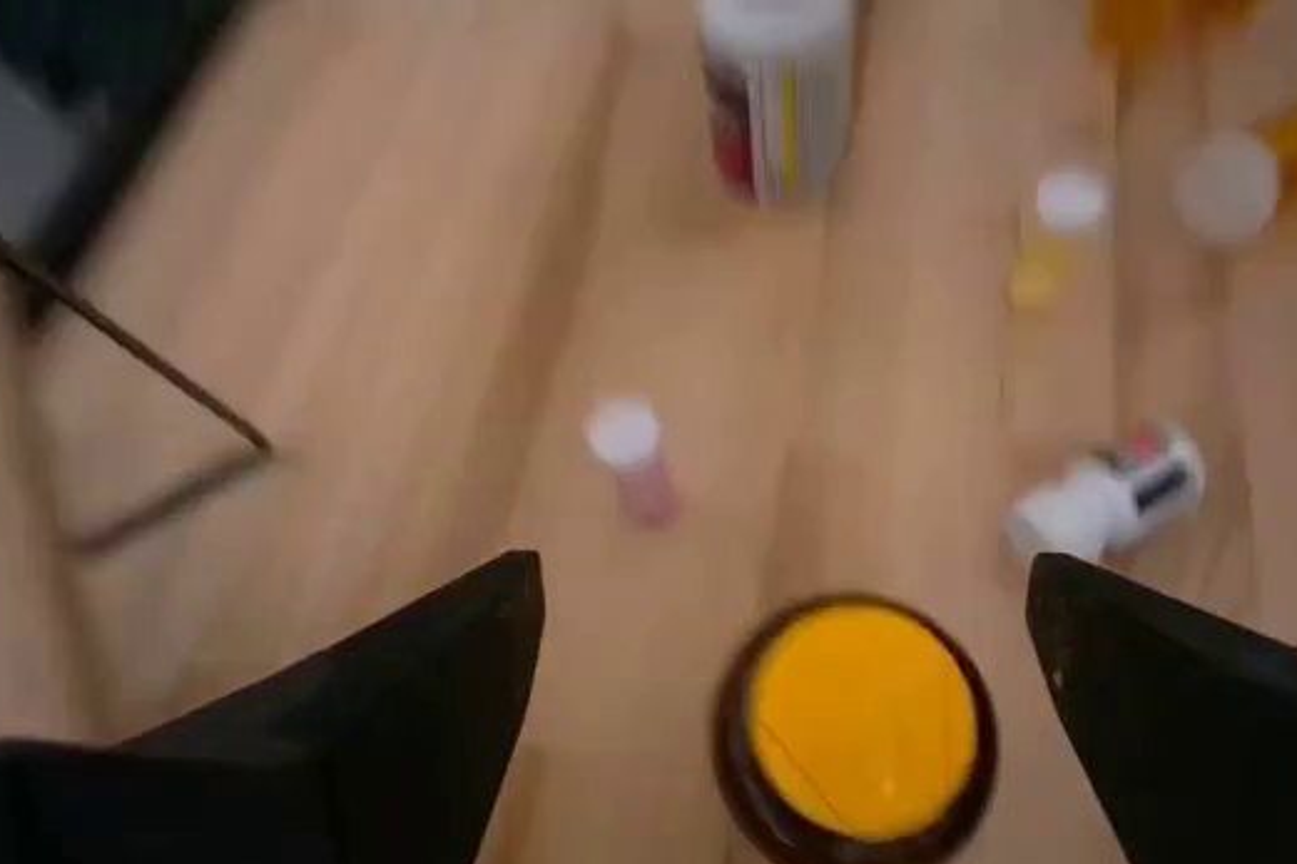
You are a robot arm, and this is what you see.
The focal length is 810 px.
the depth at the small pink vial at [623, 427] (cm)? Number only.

28.7

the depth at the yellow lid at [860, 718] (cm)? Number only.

16.9

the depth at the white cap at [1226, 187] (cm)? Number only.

35.6

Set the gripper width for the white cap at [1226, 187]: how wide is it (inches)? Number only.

1.7

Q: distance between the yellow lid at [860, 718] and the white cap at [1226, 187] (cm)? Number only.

32.2

